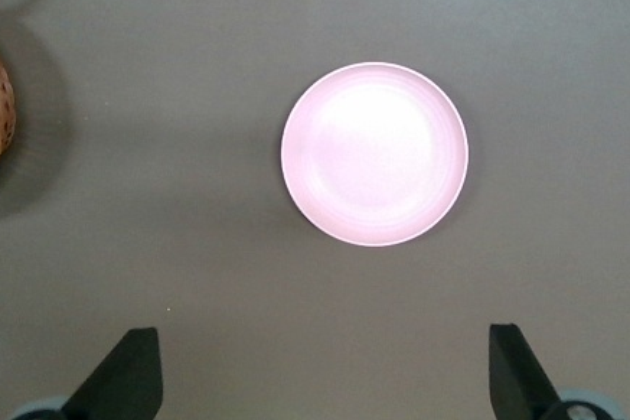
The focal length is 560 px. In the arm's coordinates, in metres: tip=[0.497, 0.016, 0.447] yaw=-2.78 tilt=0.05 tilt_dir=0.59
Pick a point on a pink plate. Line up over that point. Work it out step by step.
Pink plate: pixel (374, 153)
Spot straight below the gripper: (369, 136)
Gap right in the image ≈ 0.005 m
Gap up in the image ≈ -0.019 m
Image right, in the arm's axes = (cos(yaw), sin(yaw)) = (cos(-2.78), sin(-2.78)) = (-0.935, -0.354)
Image up, in the arm's axes = (-sin(yaw), cos(yaw)) = (0.354, -0.935)
Move = gap right × image right + gap up × image up = 0.005 × (-0.935, -0.354) + (-0.019) × (0.354, -0.935) = (-0.011, 0.016) m
New position = tip + move = (0.497, 0.016) + (-0.011, 0.016) = (0.486, 0.032) m
Distance to move = √((-0.011)² + 0.016²) = 0.019 m
Lined up to begin with (within 0.02 m)? 0.019 < 0.02, so yes
